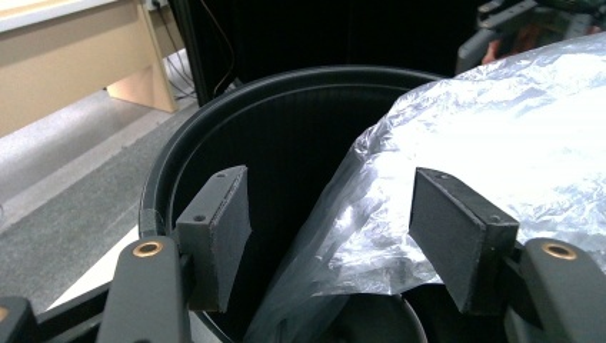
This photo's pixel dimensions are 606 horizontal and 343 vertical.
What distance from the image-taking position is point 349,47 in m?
1.262

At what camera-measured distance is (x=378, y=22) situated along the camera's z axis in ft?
3.757

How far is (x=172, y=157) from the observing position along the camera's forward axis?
6.91 inches

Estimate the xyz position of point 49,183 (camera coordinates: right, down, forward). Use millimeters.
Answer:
(-1253, 60, 1520)

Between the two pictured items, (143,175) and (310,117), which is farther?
(143,175)

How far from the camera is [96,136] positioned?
182.1cm

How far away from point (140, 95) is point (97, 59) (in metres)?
0.543

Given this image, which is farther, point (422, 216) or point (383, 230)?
point (383, 230)

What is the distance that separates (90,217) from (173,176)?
4.808ft

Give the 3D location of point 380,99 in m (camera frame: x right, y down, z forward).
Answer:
(0.067, -0.062, 0.265)

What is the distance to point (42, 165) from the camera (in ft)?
5.337

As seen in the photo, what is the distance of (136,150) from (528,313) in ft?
6.281

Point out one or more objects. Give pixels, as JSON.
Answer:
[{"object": "bag", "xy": [500, 129]}]

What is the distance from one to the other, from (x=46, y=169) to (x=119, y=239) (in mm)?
733

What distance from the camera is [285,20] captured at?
1.357 meters

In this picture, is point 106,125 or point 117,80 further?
point 106,125

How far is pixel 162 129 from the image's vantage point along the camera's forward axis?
1857 mm

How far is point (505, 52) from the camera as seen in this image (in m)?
0.310
